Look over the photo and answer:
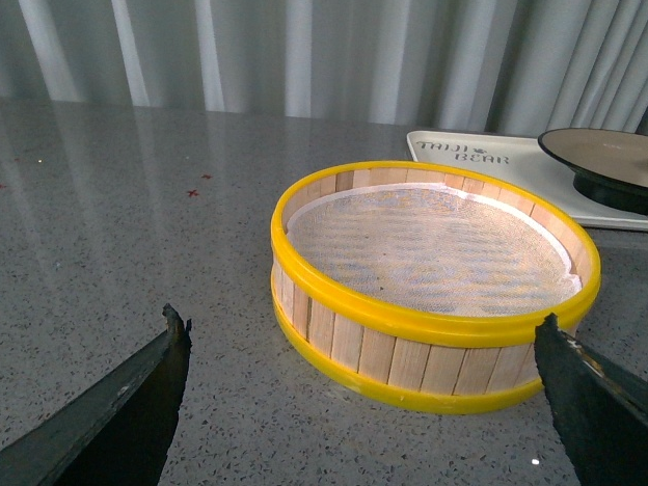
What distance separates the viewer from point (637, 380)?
78 mm

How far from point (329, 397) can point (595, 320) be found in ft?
0.720

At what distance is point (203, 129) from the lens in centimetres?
66.1

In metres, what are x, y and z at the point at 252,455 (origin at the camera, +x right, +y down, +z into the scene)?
(-0.036, 0.107, 0.205)

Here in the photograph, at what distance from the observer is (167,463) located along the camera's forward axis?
199 mm

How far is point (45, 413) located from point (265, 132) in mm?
528

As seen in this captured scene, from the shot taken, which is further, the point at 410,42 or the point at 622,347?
the point at 410,42

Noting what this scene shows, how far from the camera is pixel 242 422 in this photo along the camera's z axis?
22.1cm

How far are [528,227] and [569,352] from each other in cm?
27.6

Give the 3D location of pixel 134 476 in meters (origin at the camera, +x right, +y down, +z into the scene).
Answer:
(-0.035, 0.043, 0.075)

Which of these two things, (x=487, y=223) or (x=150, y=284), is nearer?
(x=150, y=284)

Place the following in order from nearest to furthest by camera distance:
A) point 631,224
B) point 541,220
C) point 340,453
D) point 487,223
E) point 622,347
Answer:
point 340,453 → point 622,347 → point 541,220 → point 487,223 → point 631,224

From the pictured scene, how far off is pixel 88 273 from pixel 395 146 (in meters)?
0.464

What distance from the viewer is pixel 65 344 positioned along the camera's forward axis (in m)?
0.261

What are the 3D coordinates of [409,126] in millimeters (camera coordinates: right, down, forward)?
(152, -207, 740)

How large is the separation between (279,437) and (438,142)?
1.862 feet

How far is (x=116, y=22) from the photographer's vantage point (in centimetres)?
67.2

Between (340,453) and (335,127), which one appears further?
(335,127)

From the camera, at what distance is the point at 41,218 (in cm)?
39.6

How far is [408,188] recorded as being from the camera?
0.386 meters

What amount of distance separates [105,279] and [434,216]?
28.0cm

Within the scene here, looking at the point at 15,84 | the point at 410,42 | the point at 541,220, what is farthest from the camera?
the point at 15,84

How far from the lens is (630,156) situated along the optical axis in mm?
539
